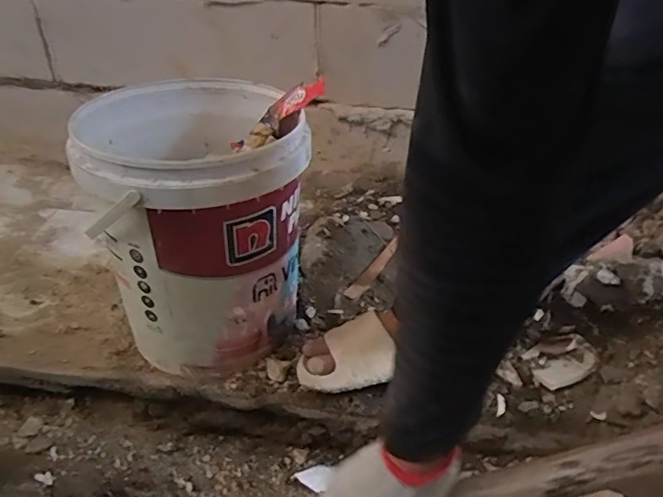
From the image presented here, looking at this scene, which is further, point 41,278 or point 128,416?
point 41,278

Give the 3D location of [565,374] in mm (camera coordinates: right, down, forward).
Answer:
(332, 178, 751)

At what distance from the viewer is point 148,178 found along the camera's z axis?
0.579m

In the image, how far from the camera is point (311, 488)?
78.7cm

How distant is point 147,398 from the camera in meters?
0.806

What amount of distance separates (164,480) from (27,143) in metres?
0.796

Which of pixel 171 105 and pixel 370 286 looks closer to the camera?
pixel 171 105

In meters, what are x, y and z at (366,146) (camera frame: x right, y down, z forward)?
(0.075, -0.217, 1.131)

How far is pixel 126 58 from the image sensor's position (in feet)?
4.191

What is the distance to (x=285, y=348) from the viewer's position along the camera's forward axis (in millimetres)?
845

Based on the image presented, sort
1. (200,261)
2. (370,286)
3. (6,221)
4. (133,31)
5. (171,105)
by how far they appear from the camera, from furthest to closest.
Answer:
1. (133,31)
2. (6,221)
3. (370,286)
4. (171,105)
5. (200,261)

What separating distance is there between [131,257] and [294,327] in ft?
0.976

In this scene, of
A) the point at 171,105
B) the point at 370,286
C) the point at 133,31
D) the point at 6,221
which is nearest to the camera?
the point at 171,105

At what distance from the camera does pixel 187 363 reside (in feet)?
2.507

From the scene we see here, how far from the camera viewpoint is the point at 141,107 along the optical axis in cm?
76.6

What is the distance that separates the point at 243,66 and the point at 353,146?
0.287m

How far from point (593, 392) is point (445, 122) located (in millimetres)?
568

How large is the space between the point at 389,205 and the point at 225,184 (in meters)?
0.612

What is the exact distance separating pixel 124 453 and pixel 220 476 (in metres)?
0.151

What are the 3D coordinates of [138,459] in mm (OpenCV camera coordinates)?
(-292, 320, 802)

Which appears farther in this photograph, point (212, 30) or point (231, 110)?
point (212, 30)

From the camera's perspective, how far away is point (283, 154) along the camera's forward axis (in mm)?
638

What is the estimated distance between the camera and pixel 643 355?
707 millimetres
